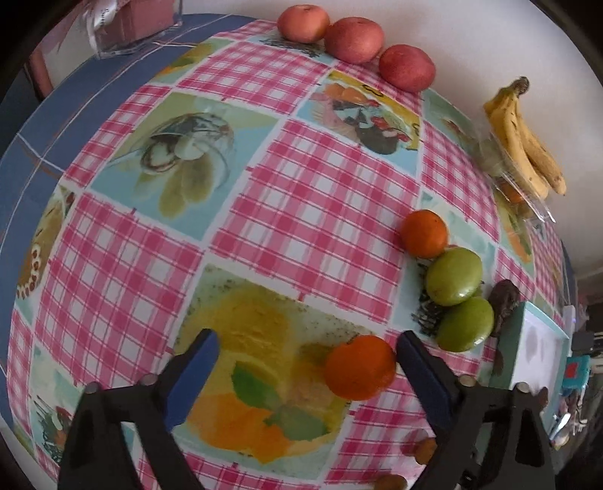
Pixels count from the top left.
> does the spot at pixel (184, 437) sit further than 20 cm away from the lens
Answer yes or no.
No.
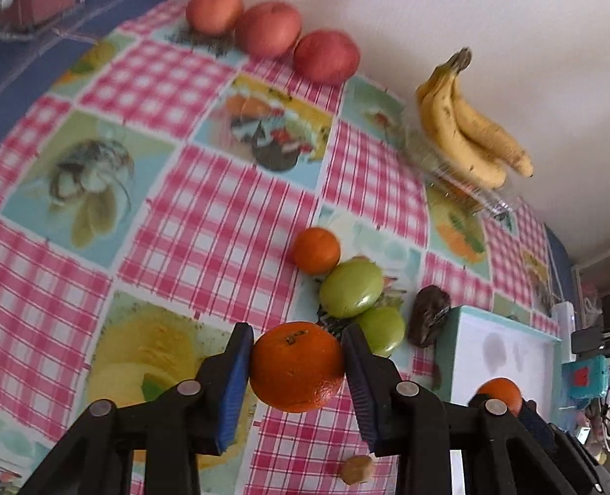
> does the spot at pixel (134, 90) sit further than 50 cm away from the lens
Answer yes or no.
No.
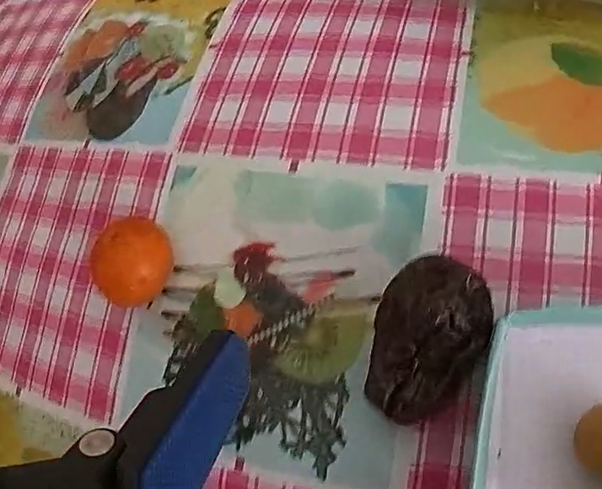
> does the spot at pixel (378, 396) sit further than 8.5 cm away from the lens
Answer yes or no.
Yes.
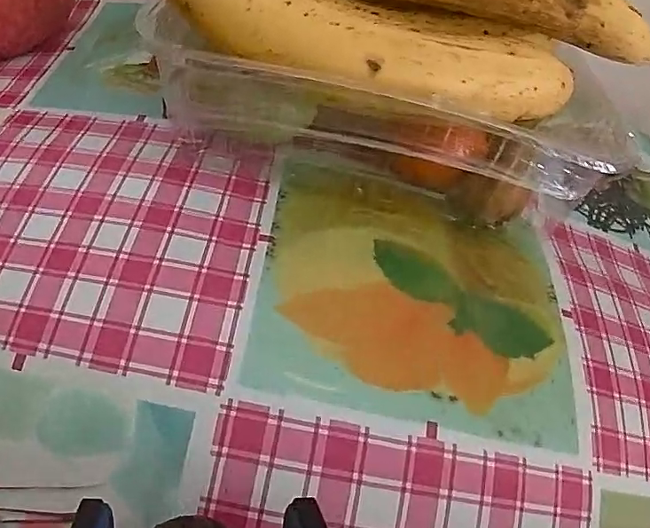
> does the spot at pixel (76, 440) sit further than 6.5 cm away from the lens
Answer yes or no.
Yes.
